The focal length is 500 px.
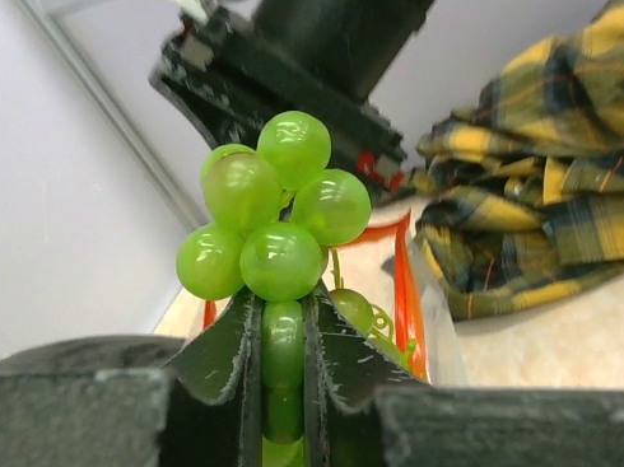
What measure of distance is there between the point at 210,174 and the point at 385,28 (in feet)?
0.308

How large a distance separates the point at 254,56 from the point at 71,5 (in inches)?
2.66

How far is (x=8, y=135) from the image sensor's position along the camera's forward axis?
2.144 ft

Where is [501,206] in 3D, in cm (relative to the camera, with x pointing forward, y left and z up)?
(48.0, -17.8, 2.5)

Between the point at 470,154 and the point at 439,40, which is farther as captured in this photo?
the point at 439,40

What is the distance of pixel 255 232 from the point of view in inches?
4.79

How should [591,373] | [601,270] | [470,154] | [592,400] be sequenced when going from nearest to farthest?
[592,400] < [591,373] < [601,270] < [470,154]

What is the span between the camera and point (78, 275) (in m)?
0.700

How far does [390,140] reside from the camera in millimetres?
185

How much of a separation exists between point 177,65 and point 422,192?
1.754 ft

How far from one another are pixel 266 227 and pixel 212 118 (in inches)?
3.09

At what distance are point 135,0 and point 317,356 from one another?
736 mm

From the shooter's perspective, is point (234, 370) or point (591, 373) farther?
point (591, 373)

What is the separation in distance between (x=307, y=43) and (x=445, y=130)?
0.458m

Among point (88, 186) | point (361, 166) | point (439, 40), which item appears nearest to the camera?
point (361, 166)

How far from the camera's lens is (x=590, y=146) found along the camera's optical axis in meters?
0.447

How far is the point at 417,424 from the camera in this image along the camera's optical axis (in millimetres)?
34

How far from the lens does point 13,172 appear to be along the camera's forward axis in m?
0.649

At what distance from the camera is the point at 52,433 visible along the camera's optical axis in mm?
31

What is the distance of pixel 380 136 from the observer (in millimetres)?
183

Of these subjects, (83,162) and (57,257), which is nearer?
(57,257)

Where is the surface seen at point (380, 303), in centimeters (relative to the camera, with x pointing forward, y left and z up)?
(54.3, -7.3, -7.5)

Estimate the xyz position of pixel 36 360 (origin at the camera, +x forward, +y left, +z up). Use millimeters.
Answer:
(435, 249, -115)
